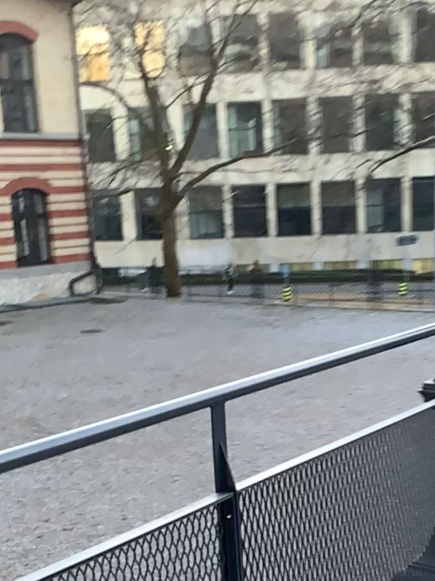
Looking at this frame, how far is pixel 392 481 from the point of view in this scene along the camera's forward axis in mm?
2600

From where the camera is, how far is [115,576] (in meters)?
1.79

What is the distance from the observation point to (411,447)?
8.79 ft

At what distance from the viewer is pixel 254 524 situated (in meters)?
2.12
